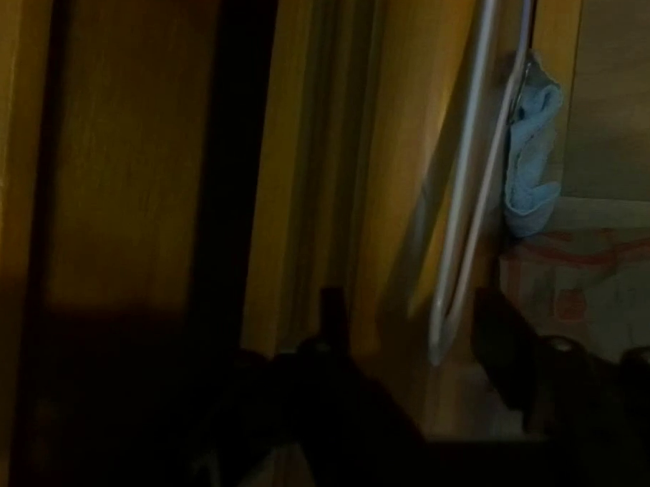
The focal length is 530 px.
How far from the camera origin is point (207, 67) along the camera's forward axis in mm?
454

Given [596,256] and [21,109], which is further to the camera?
[596,256]

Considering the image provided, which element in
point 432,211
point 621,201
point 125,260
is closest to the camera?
point 432,211

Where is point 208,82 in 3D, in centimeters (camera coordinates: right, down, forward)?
(-10.1, -14.0, 45.6)

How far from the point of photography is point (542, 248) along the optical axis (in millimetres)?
432

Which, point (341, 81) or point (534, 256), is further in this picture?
point (534, 256)

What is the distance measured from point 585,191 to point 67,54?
0.473 meters

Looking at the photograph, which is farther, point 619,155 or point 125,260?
point 619,155

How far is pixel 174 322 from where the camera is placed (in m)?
0.444

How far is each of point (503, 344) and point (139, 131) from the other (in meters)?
0.327

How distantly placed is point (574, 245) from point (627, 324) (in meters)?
0.075

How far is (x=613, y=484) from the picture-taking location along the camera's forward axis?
74mm

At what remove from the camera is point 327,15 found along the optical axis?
0.251 meters

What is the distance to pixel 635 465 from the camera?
0.079 m

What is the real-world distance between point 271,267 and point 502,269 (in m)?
0.231

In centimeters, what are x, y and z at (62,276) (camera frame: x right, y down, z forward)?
(-17.3, 2.2, 34.3)

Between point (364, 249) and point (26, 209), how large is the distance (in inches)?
4.47

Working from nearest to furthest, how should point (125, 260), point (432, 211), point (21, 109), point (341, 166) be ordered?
point (21, 109), point (432, 211), point (341, 166), point (125, 260)

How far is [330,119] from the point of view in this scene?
0.773ft

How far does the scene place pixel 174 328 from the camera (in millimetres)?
444

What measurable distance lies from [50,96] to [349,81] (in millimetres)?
205

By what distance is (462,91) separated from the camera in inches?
7.84

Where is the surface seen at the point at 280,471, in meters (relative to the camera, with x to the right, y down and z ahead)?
(-0.021, 0.108, 0.247)
